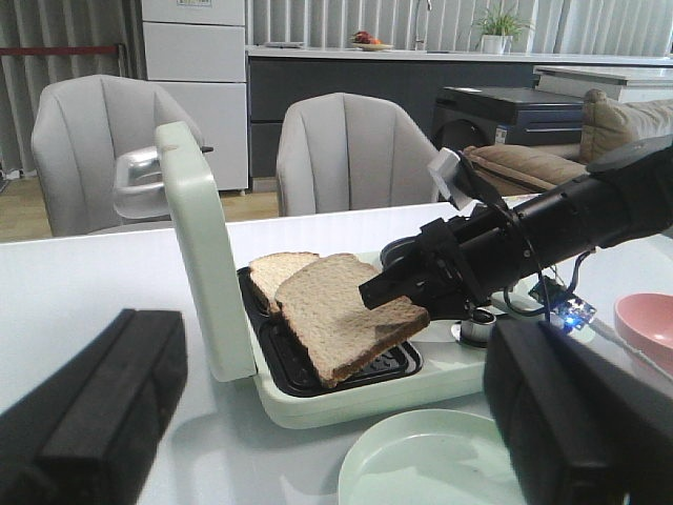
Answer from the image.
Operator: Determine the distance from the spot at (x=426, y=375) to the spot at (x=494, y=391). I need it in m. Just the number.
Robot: 0.362
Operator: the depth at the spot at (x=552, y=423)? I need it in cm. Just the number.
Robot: 7.9
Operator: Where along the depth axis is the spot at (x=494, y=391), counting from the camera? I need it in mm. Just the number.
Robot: 102
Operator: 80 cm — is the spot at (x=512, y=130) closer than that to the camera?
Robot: No
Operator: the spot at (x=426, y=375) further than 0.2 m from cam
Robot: Yes
